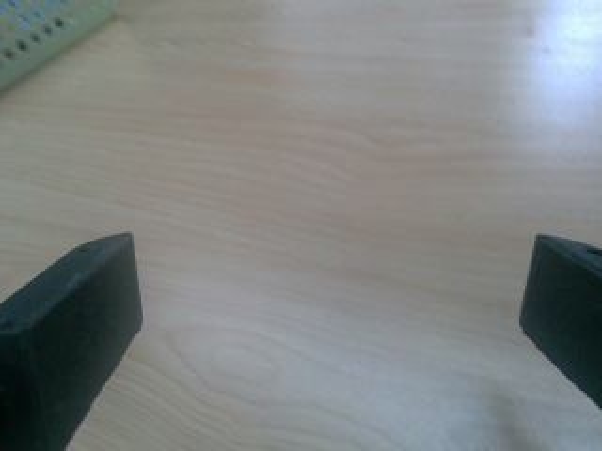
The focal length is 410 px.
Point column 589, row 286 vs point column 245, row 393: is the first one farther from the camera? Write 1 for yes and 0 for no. 0
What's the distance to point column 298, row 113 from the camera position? 9.1 inches.
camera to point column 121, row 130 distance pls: 10.2 inches.
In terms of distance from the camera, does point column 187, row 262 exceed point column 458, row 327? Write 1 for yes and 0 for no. 1
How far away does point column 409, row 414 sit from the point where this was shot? 4.5 inches.
